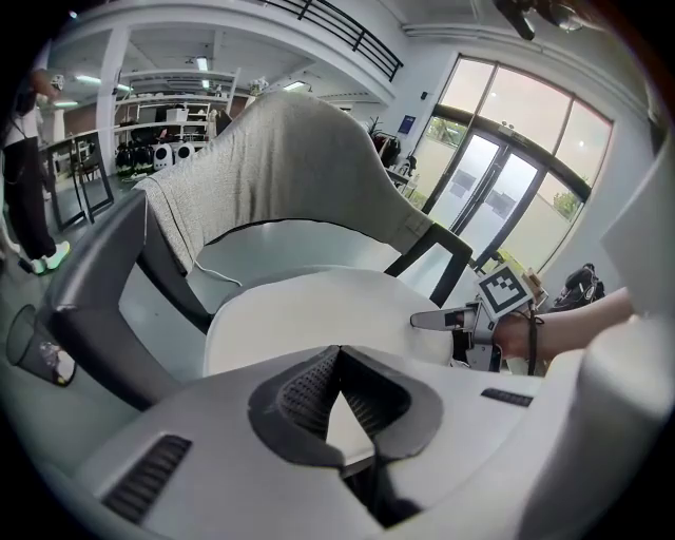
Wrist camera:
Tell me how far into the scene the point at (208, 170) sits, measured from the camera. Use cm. 13.8 cm.
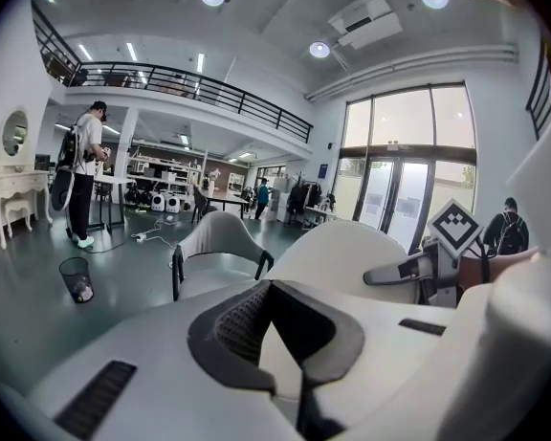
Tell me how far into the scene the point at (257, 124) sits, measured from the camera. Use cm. 344.4 cm.
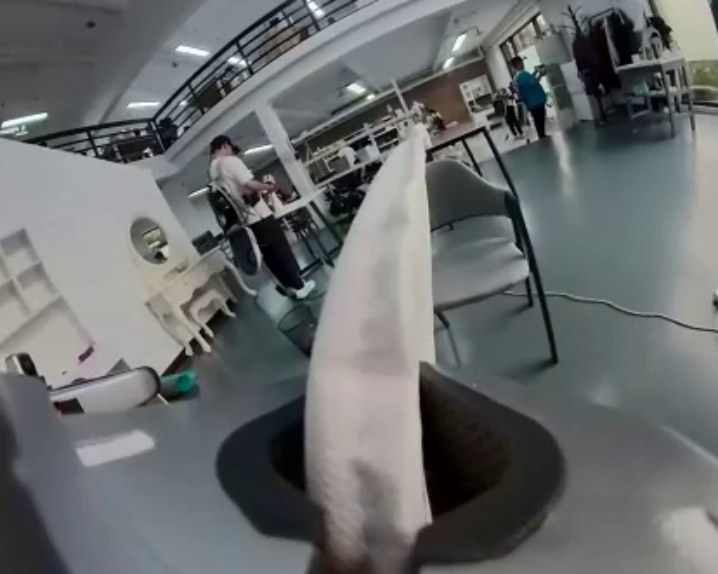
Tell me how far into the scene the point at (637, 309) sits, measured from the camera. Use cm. 70.1 cm.
